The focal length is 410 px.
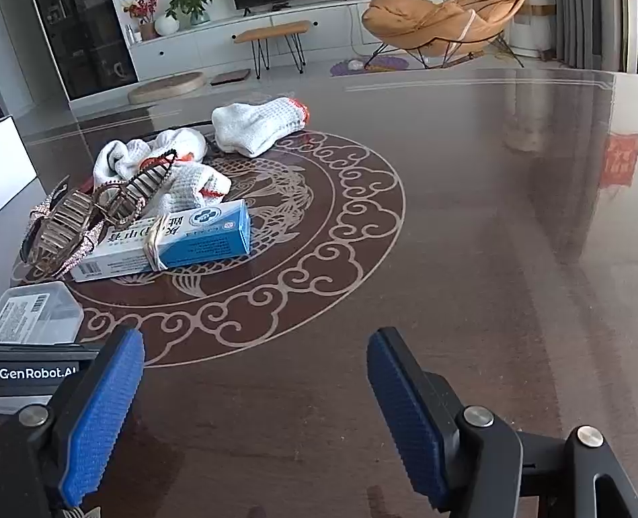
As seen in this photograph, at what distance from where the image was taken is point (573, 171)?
0.321m

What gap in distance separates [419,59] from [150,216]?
1.716 meters

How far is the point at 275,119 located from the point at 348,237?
0.190 meters

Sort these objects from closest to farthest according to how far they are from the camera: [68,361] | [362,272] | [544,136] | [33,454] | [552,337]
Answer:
[33,454] → [68,361] → [552,337] → [362,272] → [544,136]

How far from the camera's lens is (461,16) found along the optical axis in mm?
1416

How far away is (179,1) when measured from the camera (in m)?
2.511

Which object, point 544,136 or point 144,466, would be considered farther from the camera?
point 544,136

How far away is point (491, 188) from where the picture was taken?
12.47 inches

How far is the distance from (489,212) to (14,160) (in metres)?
0.568

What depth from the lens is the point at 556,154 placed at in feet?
1.138

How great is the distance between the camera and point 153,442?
180 millimetres

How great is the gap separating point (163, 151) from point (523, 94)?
17.93 inches

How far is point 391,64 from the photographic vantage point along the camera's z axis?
207.6cm

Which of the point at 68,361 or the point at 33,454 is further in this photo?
the point at 68,361

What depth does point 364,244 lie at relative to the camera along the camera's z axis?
28.3 centimetres

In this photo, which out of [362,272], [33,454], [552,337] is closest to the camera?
[33,454]

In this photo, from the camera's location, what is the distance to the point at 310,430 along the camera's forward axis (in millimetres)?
182

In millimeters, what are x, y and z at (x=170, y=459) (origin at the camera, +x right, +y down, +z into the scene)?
(-67, 98, 173)

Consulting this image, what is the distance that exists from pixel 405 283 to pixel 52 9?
3.855 meters

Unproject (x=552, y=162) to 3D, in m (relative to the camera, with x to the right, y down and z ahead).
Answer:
(0.223, -0.084, 0.337)

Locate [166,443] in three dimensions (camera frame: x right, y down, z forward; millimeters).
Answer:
(-71, 93, 180)

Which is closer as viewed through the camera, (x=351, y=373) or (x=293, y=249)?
(x=351, y=373)

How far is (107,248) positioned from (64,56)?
3.724 meters
